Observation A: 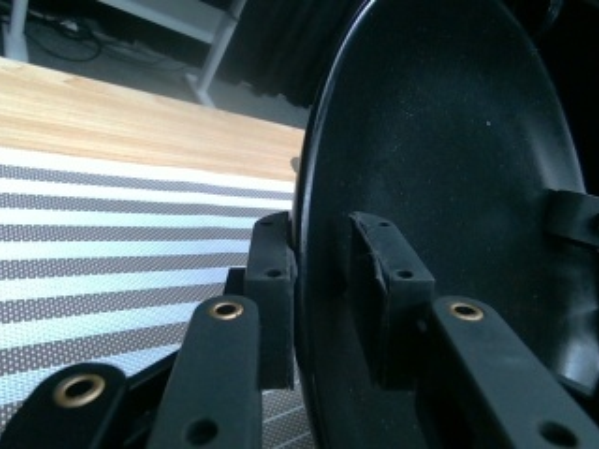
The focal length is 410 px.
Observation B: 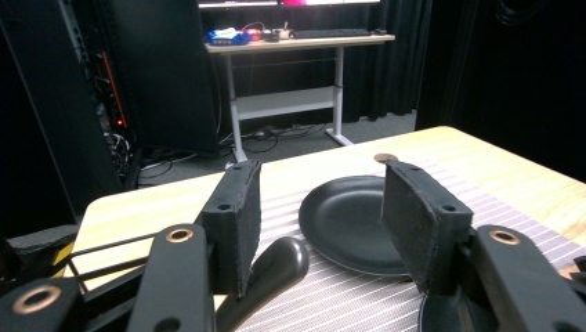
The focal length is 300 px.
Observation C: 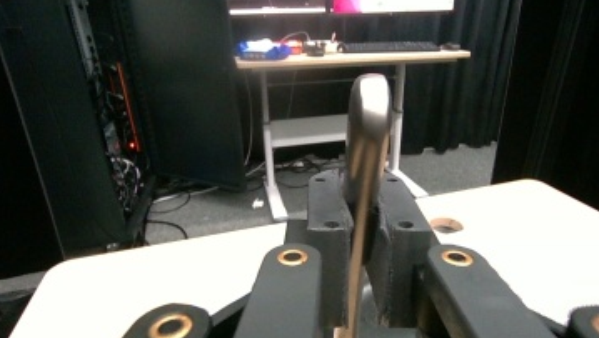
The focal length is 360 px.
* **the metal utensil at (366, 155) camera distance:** 8.3 cm
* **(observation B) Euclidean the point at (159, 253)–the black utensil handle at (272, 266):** 5.4 cm
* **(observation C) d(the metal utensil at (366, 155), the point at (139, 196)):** 180.9 cm
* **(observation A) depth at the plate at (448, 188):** 17.7 cm
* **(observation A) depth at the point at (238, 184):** 33.1 cm
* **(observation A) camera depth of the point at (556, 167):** 22.1 cm
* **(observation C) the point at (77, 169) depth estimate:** 131.5 cm
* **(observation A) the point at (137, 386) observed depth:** 6.1 cm
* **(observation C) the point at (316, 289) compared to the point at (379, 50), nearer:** the point at (316, 289)
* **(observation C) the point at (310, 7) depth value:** 170.3 cm
